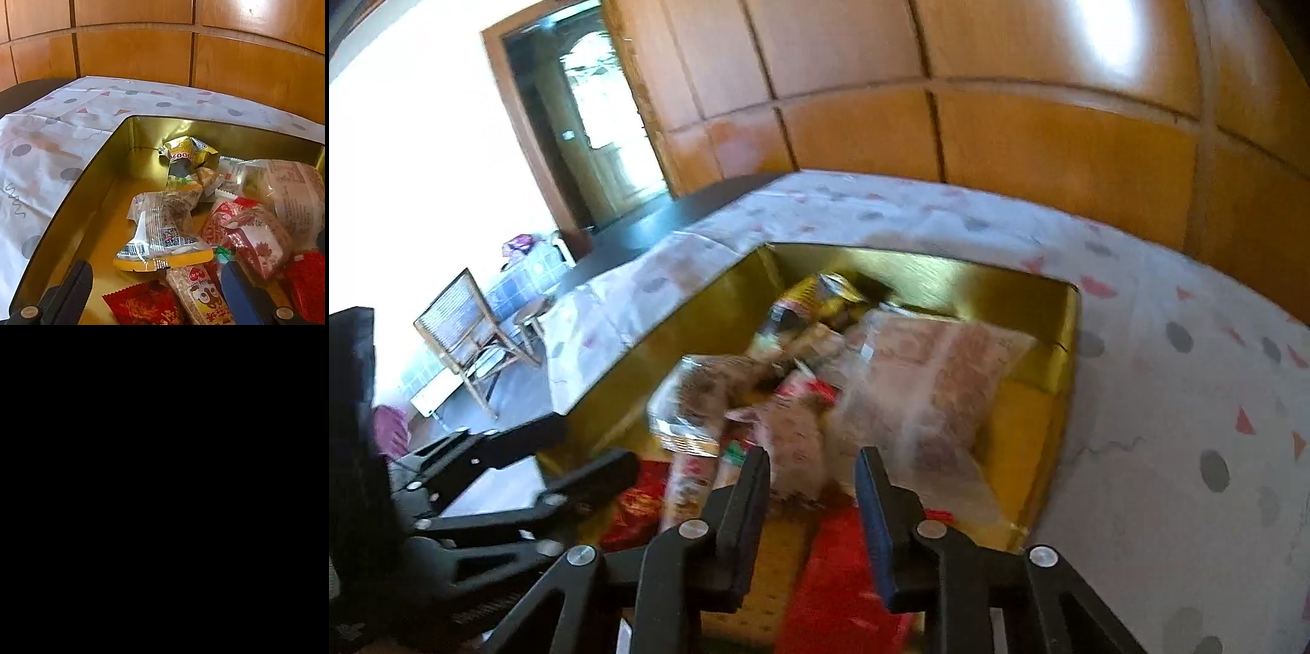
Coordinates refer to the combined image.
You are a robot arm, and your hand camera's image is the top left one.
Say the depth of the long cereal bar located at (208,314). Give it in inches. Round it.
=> 5 inches.
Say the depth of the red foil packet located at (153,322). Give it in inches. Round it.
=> 5 inches.
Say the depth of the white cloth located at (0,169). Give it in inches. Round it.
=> 11 inches.
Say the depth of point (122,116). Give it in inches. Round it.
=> 17 inches.
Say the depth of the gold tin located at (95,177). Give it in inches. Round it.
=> 9 inches.
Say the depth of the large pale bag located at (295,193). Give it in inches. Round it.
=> 7 inches.
